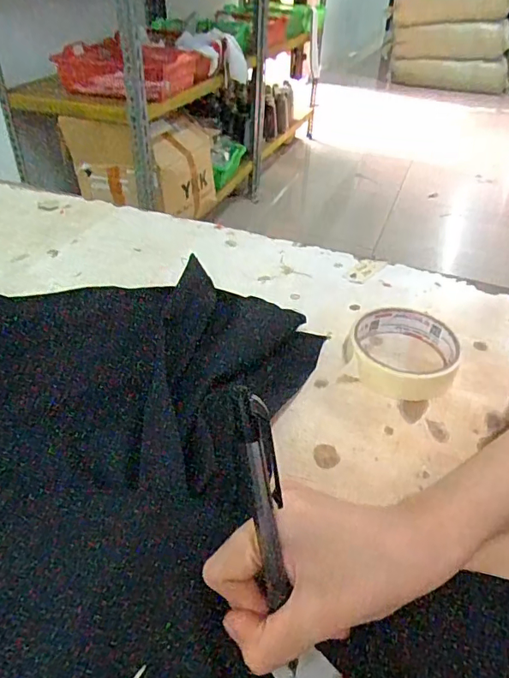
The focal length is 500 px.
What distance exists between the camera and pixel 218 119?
2109 millimetres

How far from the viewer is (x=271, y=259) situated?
524 millimetres

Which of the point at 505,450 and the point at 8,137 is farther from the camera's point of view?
the point at 8,137

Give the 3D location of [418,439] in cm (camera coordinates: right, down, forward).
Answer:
(11.4, 7.0, 34.8)

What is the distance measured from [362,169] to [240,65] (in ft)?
2.901

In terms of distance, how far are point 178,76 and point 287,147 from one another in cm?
84.2

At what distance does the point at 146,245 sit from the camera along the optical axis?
541 millimetres

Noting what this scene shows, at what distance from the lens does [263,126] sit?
2276 mm

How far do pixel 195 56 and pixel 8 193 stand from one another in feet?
3.814

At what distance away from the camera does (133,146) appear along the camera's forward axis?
1.459 m

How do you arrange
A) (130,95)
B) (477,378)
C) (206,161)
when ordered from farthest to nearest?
(206,161), (130,95), (477,378)

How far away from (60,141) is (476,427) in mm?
1565

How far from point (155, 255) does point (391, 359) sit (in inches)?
10.49

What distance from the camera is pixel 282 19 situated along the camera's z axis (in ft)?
6.880

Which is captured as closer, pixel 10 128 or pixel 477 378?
pixel 477 378

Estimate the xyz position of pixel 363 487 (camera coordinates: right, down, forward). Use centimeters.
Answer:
(6.9, 9.4, 31.5)

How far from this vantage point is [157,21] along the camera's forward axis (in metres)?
1.792

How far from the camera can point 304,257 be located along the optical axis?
0.529 m

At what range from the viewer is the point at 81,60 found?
145.1 cm

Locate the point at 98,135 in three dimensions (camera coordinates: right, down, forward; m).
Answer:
(-0.473, -0.616, 1.509)

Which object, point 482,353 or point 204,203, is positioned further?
point 204,203

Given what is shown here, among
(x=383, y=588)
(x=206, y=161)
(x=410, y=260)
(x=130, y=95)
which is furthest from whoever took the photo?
(x=410, y=260)

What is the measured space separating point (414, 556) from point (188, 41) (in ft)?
6.079
